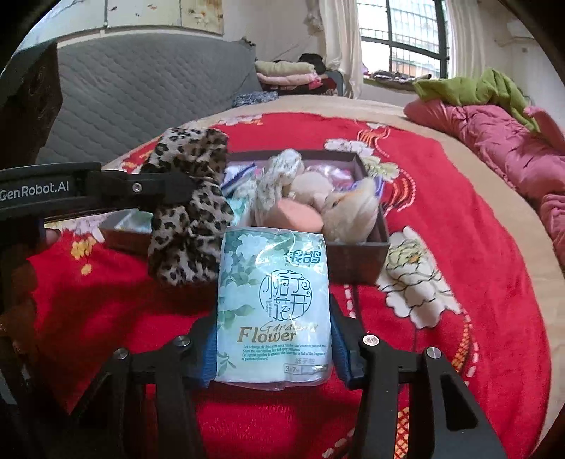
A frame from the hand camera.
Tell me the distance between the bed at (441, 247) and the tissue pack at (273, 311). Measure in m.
0.197 m or so.
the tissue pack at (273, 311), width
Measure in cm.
About 5.1 cm, judging by the image.
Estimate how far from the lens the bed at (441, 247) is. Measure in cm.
Looks like 18.2 cm.
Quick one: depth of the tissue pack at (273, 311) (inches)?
3.6 in.
